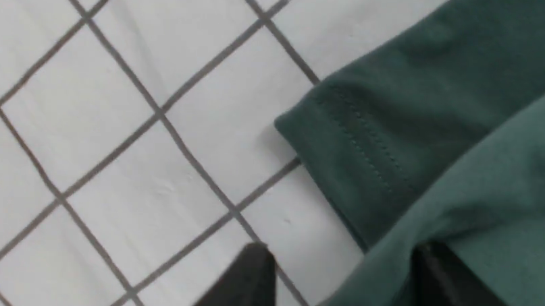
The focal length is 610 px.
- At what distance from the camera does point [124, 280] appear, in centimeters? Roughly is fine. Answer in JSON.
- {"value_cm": 21}
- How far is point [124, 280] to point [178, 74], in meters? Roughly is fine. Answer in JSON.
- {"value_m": 0.07}
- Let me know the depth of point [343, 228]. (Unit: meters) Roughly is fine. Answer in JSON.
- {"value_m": 0.18}
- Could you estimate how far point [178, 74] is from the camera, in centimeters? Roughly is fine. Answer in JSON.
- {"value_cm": 19}
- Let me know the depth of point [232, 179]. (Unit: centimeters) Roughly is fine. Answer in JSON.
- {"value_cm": 19}
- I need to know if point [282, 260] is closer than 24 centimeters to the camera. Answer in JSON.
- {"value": true}
